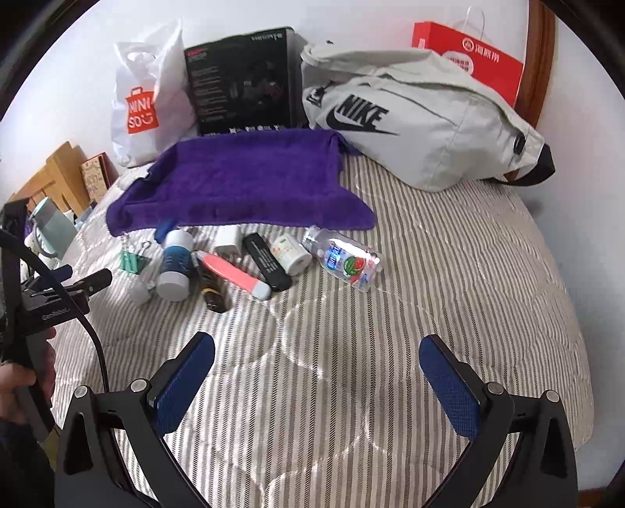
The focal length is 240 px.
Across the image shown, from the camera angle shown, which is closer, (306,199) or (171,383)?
(171,383)

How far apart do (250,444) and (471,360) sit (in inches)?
8.26

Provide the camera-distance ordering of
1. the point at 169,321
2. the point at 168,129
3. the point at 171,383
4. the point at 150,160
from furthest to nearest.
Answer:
the point at 150,160 > the point at 168,129 > the point at 169,321 > the point at 171,383

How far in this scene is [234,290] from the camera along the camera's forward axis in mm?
233

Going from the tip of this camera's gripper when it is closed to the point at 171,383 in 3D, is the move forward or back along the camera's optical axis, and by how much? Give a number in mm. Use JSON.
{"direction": "back", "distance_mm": 63}

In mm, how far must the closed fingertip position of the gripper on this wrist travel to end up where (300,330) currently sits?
84

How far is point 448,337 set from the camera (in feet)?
0.650

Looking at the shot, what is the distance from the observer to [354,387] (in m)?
0.177

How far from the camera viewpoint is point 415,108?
25.1cm

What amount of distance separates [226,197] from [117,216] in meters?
0.198

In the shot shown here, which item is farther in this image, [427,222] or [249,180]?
[249,180]

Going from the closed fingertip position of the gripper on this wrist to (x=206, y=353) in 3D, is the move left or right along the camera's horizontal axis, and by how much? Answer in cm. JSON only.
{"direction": "left", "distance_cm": 5.1}

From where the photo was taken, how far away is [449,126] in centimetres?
23.1

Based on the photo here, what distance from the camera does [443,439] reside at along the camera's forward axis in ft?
0.469

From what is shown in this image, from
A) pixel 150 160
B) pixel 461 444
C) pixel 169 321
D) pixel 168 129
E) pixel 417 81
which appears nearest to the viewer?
pixel 461 444

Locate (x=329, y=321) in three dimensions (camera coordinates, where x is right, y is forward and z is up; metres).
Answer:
(0.011, 0.213, -0.049)

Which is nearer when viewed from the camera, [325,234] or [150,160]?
[325,234]

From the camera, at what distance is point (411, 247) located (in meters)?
0.262

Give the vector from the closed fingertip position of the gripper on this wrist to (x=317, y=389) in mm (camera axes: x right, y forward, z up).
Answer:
(-1, 47, -63)

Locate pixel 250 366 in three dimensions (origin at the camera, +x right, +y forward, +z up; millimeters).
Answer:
(-57, 187, -85)

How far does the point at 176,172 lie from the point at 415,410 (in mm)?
499

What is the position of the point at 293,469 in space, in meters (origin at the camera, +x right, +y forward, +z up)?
(-0.018, 0.136, -0.156)

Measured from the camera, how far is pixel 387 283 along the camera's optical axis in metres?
0.236

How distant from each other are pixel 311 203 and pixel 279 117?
287 mm

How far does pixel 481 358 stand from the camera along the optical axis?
0.182 m

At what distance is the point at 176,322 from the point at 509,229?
46.7 centimetres

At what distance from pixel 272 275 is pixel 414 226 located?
185 millimetres
